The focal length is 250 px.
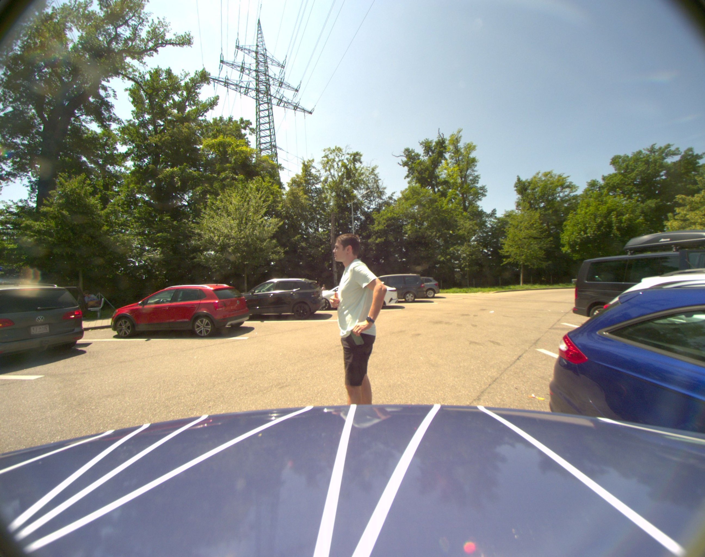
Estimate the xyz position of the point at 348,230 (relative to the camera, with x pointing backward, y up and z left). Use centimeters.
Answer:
(-2997, 611, 62)

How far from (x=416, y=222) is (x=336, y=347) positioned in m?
28.5

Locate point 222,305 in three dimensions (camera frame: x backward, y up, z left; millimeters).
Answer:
(-7044, -692, 3724)

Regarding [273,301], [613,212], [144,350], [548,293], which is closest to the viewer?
[144,350]

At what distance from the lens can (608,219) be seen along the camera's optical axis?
23676 mm

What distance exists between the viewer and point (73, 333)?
226 inches

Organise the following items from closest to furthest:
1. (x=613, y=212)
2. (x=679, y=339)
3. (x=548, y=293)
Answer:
(x=679, y=339) → (x=548, y=293) → (x=613, y=212)

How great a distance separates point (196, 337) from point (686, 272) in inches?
418

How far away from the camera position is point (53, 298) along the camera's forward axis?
18.3 ft

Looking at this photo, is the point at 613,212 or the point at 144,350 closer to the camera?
the point at 144,350

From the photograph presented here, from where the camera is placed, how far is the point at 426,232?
30.4 m

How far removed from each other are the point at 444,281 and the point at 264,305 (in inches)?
1077

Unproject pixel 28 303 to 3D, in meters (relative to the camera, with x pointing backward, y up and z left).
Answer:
(-5.47, -0.49, 7.20)

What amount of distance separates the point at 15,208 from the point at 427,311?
29.8 m

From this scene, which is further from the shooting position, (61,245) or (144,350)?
(61,245)

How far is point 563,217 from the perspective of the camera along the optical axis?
37202mm

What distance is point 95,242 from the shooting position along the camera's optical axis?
38.9 ft

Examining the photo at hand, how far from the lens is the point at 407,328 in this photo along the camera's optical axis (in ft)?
26.1

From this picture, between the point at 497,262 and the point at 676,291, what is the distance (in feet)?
114

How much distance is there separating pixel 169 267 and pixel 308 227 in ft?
44.4

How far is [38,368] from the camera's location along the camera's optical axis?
517cm

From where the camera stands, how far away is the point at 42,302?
18.9 feet

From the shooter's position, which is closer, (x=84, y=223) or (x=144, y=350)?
(x=144, y=350)
